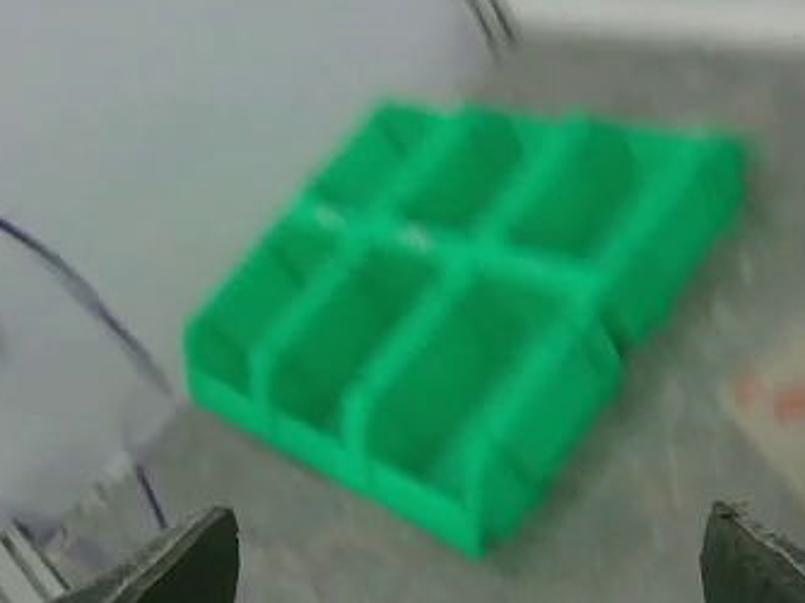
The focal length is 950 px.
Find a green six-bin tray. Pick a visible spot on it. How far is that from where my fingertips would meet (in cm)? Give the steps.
Where the fingertips would meet: pixel (466, 529), depth ≈ 14.9 cm
Green six-bin tray: pixel (422, 334), depth ≈ 64.4 cm
Forward = object depth - fingertip depth = 64.4 - 14.9 = 49.5 cm
Right of the fingertips ≈ -3.7 cm
Down from the fingertips ≈ -7.3 cm
Total distance = √(forward² + right² + down²) = √(49.5² + (-3.7)² + (-7.3)²) = 50.2 cm
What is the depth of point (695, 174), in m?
0.626
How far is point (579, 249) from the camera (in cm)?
72.8
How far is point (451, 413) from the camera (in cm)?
68.0
